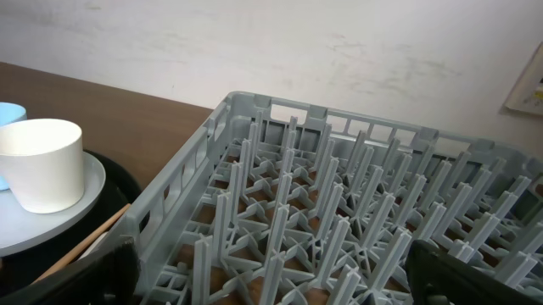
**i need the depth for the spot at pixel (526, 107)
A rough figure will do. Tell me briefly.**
That's 51cm.

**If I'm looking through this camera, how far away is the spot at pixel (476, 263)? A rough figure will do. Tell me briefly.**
Depth: 32cm.

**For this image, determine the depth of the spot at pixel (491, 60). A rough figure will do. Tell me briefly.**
Approximately 49cm.

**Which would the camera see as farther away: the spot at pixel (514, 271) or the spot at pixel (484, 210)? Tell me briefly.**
The spot at pixel (484, 210) is deeper.

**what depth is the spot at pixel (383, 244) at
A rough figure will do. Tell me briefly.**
The camera is 32cm from the spot at pixel (383, 244).

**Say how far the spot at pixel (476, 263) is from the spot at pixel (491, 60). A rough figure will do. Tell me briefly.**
Looks like 38cm.

